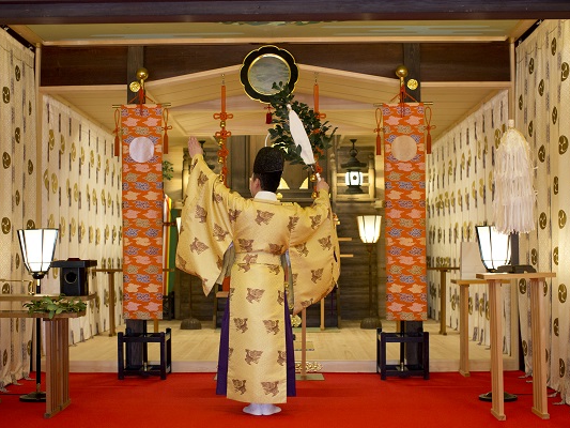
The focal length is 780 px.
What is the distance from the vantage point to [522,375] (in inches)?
240

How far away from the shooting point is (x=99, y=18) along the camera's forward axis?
3626 millimetres

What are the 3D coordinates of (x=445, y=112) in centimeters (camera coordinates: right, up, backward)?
(164, 103, -801)

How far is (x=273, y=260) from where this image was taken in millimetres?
4640

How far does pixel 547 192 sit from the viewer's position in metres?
5.52

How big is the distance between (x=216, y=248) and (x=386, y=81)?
247 cm

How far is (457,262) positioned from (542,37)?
134 inches

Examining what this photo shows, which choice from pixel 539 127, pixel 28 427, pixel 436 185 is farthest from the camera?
pixel 436 185

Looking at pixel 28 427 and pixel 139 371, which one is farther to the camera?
pixel 139 371

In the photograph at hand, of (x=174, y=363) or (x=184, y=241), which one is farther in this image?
(x=174, y=363)

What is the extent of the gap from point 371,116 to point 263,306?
12.4 ft

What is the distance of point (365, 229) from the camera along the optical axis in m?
9.27

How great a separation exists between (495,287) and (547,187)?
1.34m

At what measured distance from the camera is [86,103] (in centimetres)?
721

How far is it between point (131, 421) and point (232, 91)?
3570mm

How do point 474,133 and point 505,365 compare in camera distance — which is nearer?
point 505,365

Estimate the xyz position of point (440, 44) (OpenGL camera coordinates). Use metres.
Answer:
(1.26, 1.38, -6.37)

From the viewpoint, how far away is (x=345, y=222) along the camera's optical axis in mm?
10195

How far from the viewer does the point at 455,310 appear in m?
8.89

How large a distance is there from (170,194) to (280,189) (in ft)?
5.21

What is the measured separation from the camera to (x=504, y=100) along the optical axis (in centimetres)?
665

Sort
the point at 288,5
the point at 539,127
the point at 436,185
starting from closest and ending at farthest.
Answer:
the point at 288,5, the point at 539,127, the point at 436,185

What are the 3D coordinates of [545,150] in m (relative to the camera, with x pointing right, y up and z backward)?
(1.86, 0.45, -5.60)
